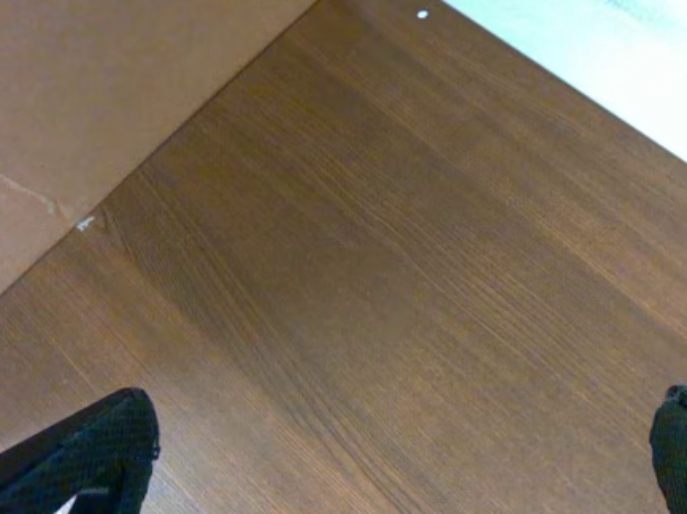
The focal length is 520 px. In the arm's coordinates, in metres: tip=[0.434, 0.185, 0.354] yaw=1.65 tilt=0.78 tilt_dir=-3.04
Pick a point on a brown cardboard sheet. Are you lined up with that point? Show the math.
Brown cardboard sheet: pixel (75, 40)
Going straight down, the gripper lands at: (422, 406)
Offset right in the image: about -0.267 m
Offset up in the image: about 0.263 m
Image right, in the arm's axes = (cos(yaw), sin(yaw)) = (cos(1.65), sin(1.65)) = (-0.079, 0.997)
Image up, in the arm's axes = (-sin(yaw), cos(yaw)) = (-0.997, -0.079)
Move = offset right * image right + offset up * image up = -0.267 * (-0.079, 0.997) + 0.263 * (-0.997, -0.079) = (-0.241, -0.287) m
Target = tip + move = (0.434, 0.185) + (-0.241, -0.287) = (0.193, -0.102) m
Distance to move = sqrt((-0.241)^2 + (-0.287)^2) = 0.375 m
Lined up (within 0.02 m)? 0.375 >= 0.02, so no
